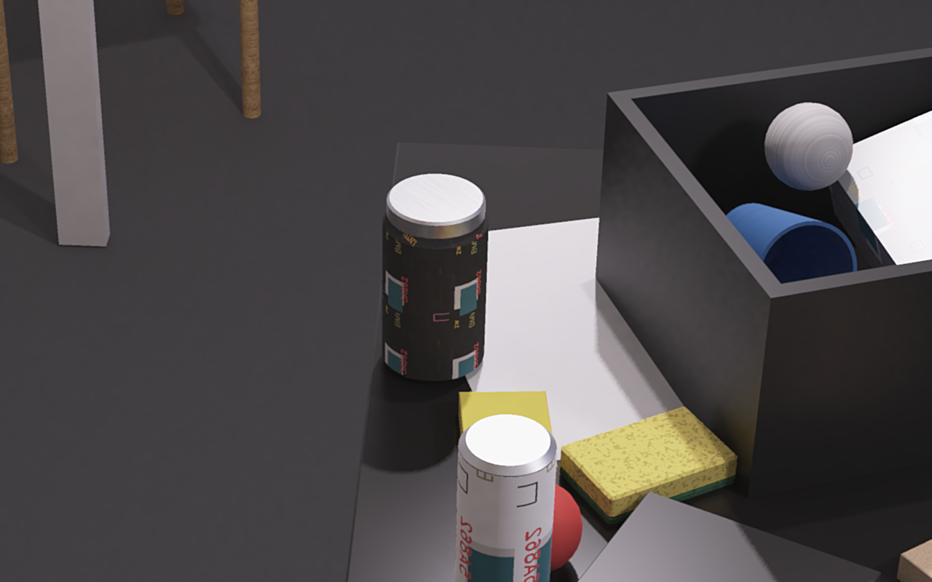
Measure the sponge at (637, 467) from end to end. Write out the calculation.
Physical size ≈ 11.1 cm
Edge pixels: (575, 489), (720, 440)
Size in pixels = sqrt((720 - 575)^2 + (489 - 440)^2) = 153 px
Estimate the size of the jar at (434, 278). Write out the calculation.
Physical size ≈ 15.7 cm
Edge pixels: (434, 382), (436, 174)
Size in pixels = sqrt((436 - 434)^2 + (382 - 174)^2) = 208 px
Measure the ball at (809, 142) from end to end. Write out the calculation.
Physical size ≈ 6.5 cm
Edge pixels: (809, 103), (809, 190)
Size in pixels = 190 - 103 = 87 px
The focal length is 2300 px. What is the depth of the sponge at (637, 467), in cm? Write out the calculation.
Depth = focal length * physical size / size in pixels = 2300 * 11.1 / 153 = 166.9 cm
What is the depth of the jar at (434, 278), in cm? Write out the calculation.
Depth = focal length * physical size / size in pixels = 2300 * 15.7 / 208 = 173.6 cm
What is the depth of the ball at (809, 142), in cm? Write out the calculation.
Depth = focal length * physical size / size in pixels = 2300 * 6.5 / 87 = 171.8 cm
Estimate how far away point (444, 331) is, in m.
1.703
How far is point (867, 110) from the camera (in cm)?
184.4
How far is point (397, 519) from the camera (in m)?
1.597
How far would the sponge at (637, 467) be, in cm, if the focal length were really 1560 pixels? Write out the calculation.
Depth = focal length * physical size / size in pixels = 1560 * 11.1 / 153 = 113.2 cm
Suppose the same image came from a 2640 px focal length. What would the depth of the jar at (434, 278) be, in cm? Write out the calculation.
Depth = focal length * physical size / size in pixels = 2640 * 15.7 / 208 = 199.3 cm
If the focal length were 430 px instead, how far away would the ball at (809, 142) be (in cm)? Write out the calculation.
Depth = focal length * physical size / size in pixels = 430 * 6.5 / 87 = 32.1 cm
